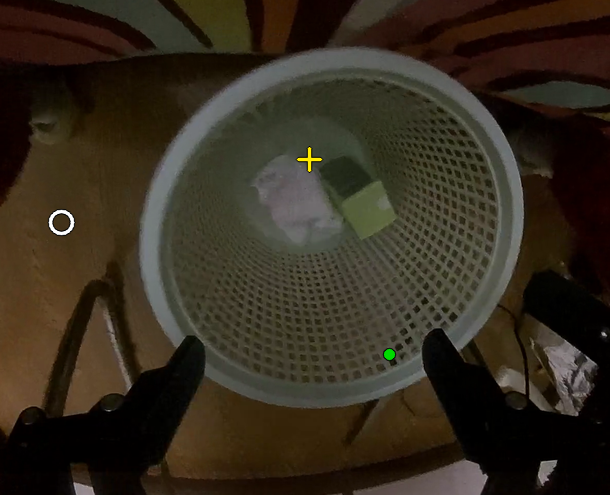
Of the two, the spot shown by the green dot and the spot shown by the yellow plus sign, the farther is the spot shown by the yellow plus sign.
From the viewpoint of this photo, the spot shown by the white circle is 36 cm away.
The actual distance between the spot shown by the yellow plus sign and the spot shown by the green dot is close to 24 cm.
